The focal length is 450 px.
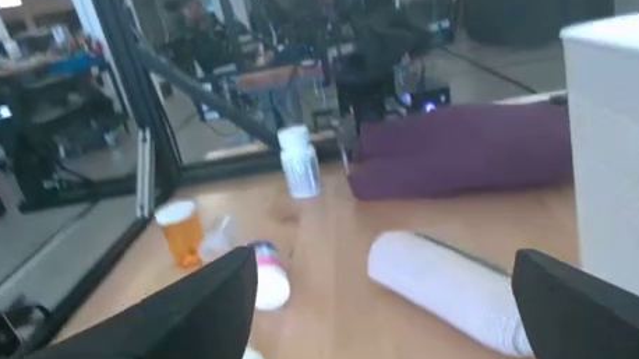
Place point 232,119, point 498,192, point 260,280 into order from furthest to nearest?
point 232,119, point 498,192, point 260,280

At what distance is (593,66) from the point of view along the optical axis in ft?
0.62

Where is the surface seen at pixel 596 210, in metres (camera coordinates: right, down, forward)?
(0.141, 0.016, 0.221)

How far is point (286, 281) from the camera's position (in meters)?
0.41

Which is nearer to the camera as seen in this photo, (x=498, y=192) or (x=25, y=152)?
(x=498, y=192)

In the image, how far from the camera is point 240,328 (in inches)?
3.64

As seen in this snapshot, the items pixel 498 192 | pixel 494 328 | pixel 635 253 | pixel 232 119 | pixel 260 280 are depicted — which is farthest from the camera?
pixel 232 119

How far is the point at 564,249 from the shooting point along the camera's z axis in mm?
400

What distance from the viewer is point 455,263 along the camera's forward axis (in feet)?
1.12

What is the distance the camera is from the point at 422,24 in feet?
1.82

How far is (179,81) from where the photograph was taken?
0.73 meters

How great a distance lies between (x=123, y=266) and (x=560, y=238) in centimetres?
49.3

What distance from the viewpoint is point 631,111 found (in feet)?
0.56

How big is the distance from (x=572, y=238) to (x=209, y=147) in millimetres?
664

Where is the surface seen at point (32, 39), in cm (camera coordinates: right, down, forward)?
(-239.5, -116.4, 395.5)

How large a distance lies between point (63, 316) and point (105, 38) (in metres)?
0.43

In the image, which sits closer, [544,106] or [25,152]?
[544,106]

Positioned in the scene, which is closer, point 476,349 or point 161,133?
point 476,349

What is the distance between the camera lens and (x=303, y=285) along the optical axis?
0.43 m

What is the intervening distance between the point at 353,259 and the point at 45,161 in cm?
60.4

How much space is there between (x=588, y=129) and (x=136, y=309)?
8.47 inches

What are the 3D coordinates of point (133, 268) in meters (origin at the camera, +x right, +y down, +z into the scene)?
(-0.221, 0.107, 0.545)

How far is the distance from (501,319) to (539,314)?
21.8 centimetres
